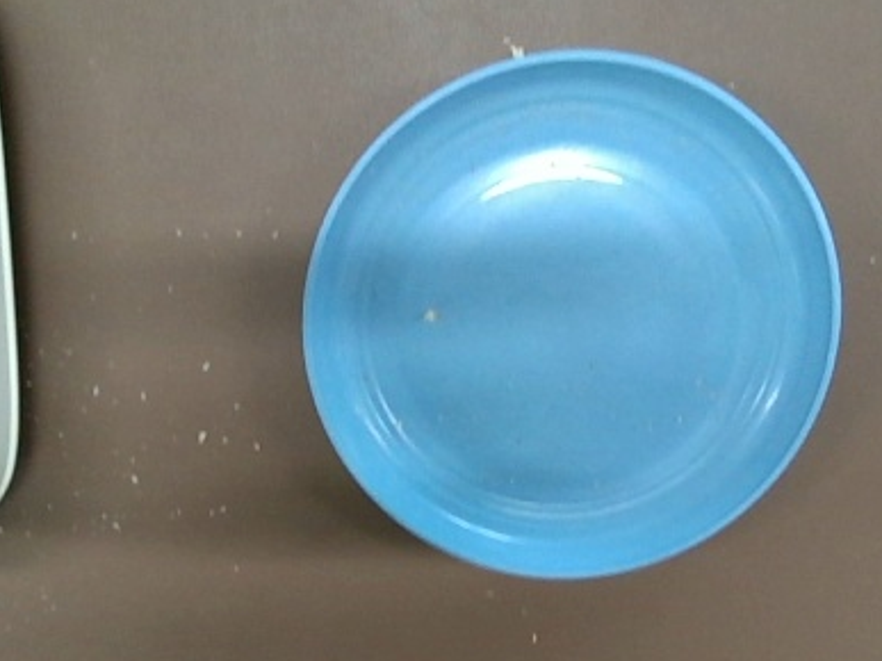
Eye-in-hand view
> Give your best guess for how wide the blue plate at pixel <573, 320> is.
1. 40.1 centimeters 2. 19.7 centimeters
2
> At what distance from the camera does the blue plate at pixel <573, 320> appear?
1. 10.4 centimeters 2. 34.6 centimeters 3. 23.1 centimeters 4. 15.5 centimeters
2
